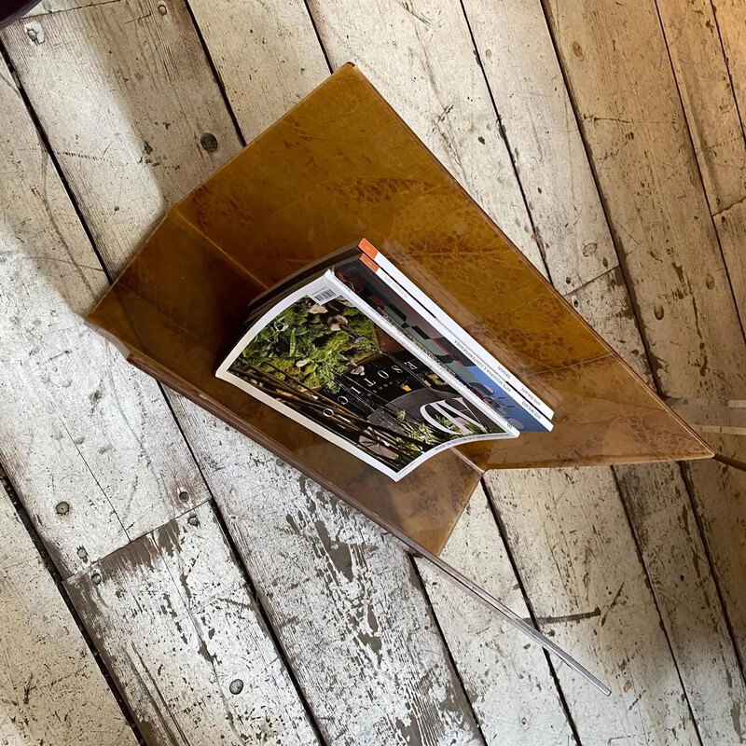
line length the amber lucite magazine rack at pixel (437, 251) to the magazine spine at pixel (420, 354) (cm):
10.1
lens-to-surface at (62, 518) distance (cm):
116.1
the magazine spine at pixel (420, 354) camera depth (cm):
104.0
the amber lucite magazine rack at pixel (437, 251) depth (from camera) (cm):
104.1
